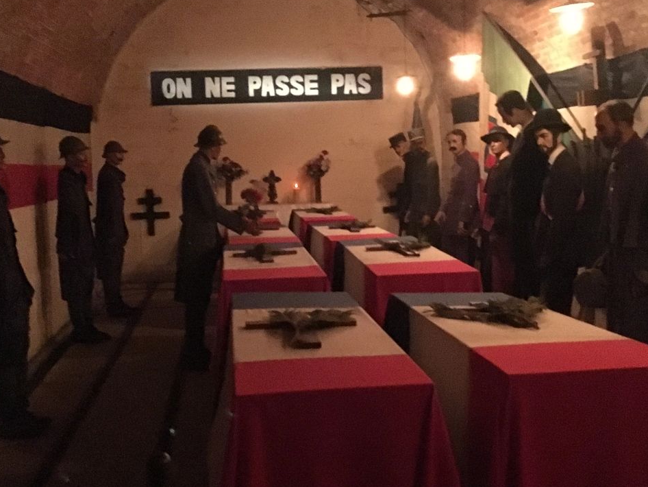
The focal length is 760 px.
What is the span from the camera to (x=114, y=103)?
9.18m

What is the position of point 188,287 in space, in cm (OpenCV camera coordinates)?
(-94, 30, 528)

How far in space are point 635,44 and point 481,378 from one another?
3515 millimetres

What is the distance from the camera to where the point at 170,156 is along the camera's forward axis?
9351 millimetres

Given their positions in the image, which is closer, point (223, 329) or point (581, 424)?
point (581, 424)

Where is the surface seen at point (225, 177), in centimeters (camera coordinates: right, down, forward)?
(-120, -79, 920)

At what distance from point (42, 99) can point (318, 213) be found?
2943mm

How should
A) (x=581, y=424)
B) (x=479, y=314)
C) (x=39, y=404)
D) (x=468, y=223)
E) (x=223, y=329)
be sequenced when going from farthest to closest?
(x=468, y=223) > (x=39, y=404) > (x=223, y=329) > (x=479, y=314) > (x=581, y=424)

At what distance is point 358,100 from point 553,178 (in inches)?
198

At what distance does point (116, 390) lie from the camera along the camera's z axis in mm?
4972

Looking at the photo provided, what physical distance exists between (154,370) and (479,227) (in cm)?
318

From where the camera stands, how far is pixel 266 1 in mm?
9358

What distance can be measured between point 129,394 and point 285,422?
300 centimetres

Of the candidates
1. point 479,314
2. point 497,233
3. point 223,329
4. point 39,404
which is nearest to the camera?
point 479,314

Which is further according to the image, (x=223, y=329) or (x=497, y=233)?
(x=497, y=233)

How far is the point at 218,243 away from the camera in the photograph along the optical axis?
5.42m

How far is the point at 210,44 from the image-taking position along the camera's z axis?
30.6ft

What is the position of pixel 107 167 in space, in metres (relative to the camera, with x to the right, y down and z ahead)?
(-1.94, -0.68, 6.79)

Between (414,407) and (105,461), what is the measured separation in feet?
7.30

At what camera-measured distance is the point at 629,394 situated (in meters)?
2.29

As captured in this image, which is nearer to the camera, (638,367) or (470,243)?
(638,367)

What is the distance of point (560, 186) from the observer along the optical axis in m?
4.86

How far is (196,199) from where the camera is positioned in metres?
5.22
